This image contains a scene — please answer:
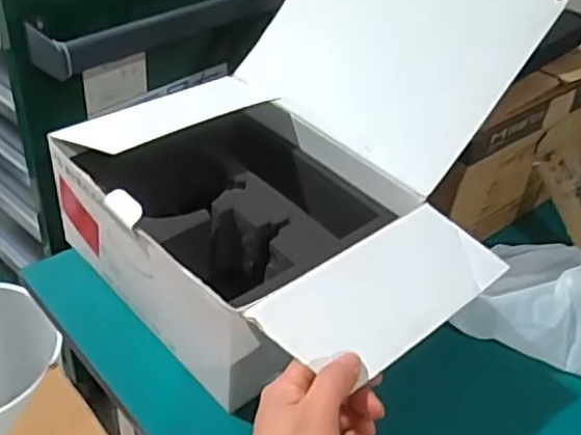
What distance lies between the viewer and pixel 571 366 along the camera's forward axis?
0.569 m

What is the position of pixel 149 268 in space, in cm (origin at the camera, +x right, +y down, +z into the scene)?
(-11.0, 4.0, 50.6)

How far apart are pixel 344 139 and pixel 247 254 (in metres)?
0.143

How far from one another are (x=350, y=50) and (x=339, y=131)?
0.084 m

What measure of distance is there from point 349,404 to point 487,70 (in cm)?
31.0

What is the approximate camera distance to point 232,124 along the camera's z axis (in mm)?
692

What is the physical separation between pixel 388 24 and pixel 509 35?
12.0 centimetres

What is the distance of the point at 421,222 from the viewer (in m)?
0.528

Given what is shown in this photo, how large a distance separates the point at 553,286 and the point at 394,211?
16.3 cm

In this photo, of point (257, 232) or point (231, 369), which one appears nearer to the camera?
point (231, 369)

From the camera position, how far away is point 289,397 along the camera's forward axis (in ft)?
1.274

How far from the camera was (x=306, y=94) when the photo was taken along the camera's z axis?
0.639 metres

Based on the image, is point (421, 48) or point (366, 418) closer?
point (366, 418)

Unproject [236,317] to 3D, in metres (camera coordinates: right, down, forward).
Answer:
(-0.037, 0.068, 0.442)

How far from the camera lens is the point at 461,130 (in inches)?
21.82

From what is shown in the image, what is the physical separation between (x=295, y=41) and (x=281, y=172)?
133 millimetres

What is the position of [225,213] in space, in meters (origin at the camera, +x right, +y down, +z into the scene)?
(-0.056, -0.003, 0.560)

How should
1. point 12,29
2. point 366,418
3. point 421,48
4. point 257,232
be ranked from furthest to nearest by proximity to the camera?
point 12,29 → point 421,48 → point 257,232 → point 366,418

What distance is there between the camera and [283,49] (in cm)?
65.9

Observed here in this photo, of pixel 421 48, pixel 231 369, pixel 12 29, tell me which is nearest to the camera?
pixel 231 369

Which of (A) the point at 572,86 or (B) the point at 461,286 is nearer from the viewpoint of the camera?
(B) the point at 461,286

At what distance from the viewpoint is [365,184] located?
601mm

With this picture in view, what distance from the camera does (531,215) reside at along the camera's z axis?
747 mm
